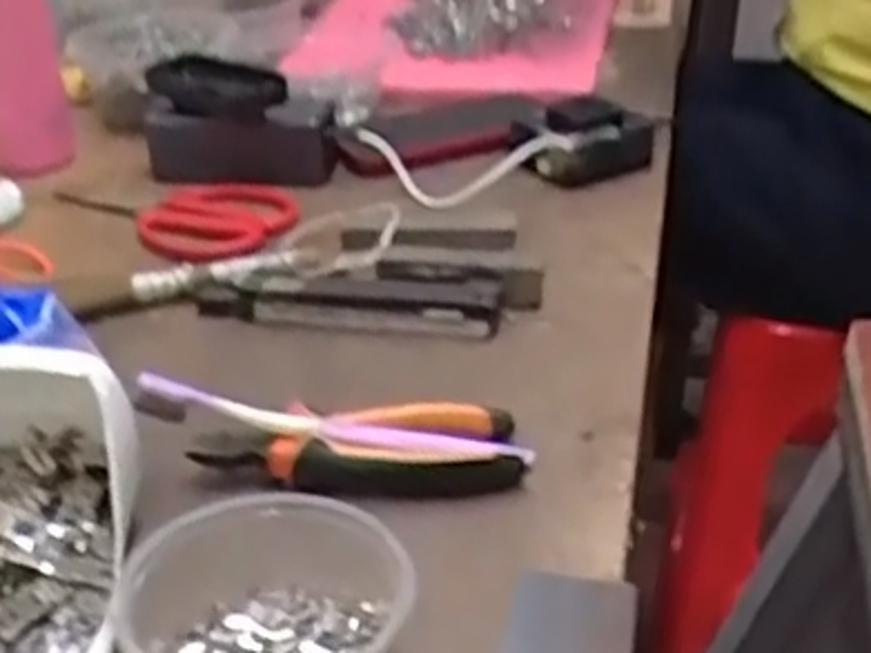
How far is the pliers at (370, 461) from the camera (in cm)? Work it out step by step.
Edges: (188, 459), (518, 459)
True size across the line of sight ≈ 15.5 cm
Apparent size = 518 − 188 = 330 px
Focal length ≈ 1260 px
Distance = focal length × true size ÷ apparent size = 1260 × 15.5 ÷ 330 = 59.2 cm
